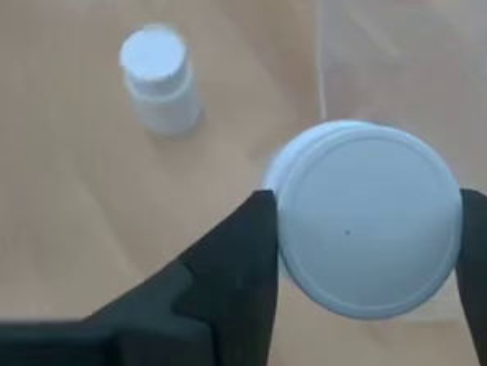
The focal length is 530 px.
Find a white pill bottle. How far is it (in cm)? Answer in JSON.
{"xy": [369, 219], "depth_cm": 9.5}
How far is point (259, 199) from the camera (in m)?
0.10
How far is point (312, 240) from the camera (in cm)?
9.4
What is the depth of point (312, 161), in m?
0.10
